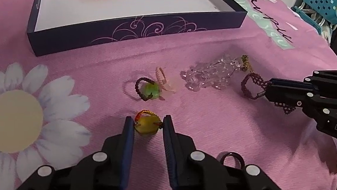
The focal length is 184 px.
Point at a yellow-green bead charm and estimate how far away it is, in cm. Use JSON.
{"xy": [146, 126], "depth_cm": 12.4}
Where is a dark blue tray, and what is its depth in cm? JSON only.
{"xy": [137, 29], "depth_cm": 20.3}
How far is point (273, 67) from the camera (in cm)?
21.5
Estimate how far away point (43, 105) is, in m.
0.141
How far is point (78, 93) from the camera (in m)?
0.155
